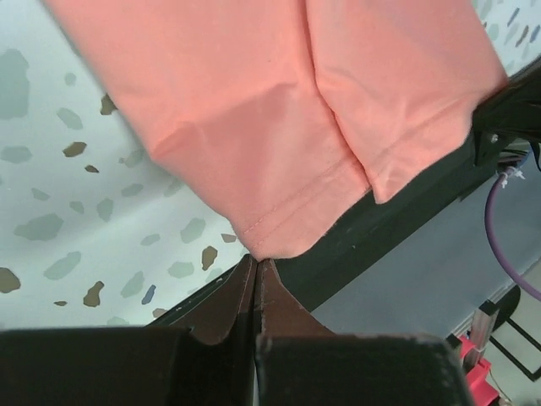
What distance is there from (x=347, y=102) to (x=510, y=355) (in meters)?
1.975

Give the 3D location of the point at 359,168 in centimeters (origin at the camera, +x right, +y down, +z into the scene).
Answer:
(5.7, -2.5, 22.6)

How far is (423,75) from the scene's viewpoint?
0.702ft

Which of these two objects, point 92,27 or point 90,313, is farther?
point 90,313

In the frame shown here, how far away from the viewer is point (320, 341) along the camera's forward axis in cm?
3.2

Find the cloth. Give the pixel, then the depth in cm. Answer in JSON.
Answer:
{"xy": [279, 151], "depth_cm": 20.0}

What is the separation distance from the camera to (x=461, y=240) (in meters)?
0.448

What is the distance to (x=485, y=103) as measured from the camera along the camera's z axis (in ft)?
0.669

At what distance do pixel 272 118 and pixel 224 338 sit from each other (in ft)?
0.510

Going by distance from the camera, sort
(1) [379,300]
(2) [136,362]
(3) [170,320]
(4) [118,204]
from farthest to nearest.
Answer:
1. (1) [379,300]
2. (3) [170,320]
3. (4) [118,204]
4. (2) [136,362]

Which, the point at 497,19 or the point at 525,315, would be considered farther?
the point at 525,315

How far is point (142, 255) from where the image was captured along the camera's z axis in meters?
0.203

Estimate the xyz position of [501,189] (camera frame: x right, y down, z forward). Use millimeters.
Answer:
(302, -21, 436)

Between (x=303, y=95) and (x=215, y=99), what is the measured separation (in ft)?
0.179

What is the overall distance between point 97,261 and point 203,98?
0.365 ft

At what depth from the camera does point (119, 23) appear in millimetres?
140

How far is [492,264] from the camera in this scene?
57.5 cm

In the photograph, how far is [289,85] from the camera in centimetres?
19.3
